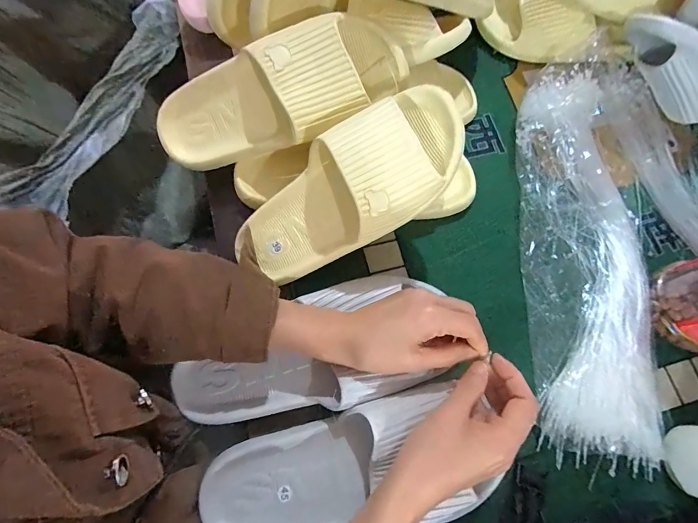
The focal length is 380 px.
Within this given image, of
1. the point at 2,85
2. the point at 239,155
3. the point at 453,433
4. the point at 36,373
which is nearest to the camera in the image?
the point at 36,373

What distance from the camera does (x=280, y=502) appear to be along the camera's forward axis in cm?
32.9

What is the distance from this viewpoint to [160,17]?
0.551m

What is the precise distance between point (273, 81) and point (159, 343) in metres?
0.241

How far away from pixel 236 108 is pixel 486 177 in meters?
0.290

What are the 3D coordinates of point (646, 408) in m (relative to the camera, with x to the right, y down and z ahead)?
(0.282, 0.139, 0.363)

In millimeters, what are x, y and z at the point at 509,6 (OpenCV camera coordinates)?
(223, -355, 532)

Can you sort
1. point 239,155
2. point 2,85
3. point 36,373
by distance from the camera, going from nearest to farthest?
point 36,373
point 239,155
point 2,85

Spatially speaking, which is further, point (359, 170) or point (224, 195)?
point (224, 195)

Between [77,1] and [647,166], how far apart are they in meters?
0.991

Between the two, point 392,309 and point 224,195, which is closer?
point 392,309

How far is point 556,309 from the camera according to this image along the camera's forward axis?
16.15 inches

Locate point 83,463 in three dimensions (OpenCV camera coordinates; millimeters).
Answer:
(-148, 112, 213)

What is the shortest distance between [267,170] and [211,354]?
8.72 inches

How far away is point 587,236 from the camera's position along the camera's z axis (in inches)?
17.04

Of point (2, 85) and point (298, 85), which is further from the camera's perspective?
point (2, 85)

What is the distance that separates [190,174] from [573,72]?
0.549 m

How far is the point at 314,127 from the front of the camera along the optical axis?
34.7 cm

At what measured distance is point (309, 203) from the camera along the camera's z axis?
37.1 centimetres

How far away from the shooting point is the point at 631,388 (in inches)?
14.37

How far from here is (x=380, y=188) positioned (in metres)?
0.314

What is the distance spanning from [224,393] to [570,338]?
0.354 m

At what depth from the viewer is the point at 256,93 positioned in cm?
38.1
